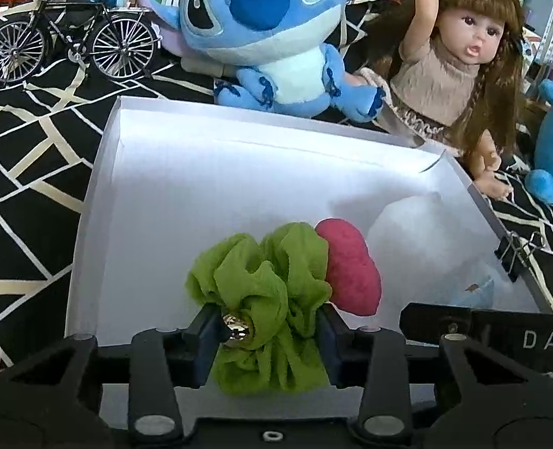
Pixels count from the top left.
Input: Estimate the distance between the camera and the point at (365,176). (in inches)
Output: 12.6
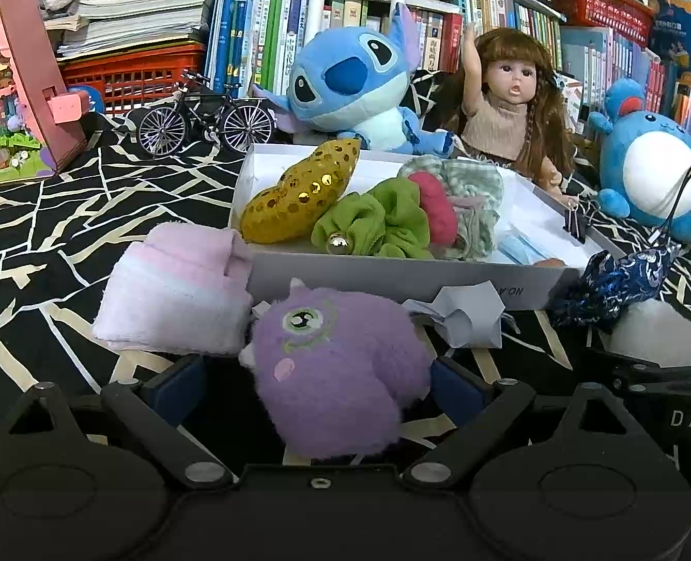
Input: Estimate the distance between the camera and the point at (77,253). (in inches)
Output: 8.3
